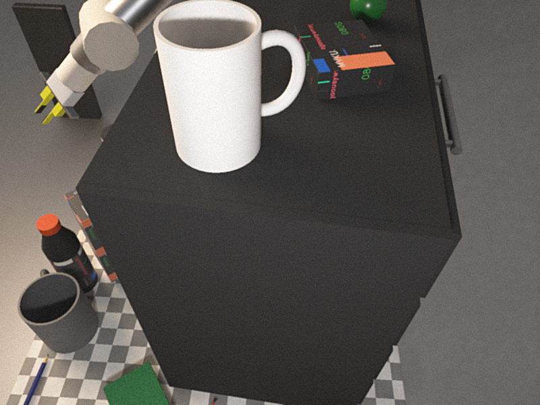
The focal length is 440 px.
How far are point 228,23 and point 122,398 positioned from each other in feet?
1.717

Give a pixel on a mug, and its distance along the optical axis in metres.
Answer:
[219, 79], 0.270 metres

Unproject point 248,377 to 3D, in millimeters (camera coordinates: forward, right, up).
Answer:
(562, -28, -226)

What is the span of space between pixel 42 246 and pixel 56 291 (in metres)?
0.079

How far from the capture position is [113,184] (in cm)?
32.1

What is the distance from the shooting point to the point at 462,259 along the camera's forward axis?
1.907 metres

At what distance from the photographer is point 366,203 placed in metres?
0.314

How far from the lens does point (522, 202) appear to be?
83.83 inches

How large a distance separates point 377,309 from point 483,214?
192.9 centimetres

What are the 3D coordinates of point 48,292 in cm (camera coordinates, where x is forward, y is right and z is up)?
(66.9, -33.9, -13.8)

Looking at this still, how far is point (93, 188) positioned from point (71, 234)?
0.387 m

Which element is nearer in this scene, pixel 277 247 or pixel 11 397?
pixel 277 247

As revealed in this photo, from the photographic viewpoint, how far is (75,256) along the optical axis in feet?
2.194

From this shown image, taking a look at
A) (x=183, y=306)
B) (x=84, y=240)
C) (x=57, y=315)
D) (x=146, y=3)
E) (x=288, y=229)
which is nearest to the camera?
(x=288, y=229)

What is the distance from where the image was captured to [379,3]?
0.456m

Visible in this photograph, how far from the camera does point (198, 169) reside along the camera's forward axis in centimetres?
33.2

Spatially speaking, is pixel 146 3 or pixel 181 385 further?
pixel 146 3

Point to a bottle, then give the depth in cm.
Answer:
(66, 252), 65.0 cm

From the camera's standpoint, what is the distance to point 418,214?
308 mm
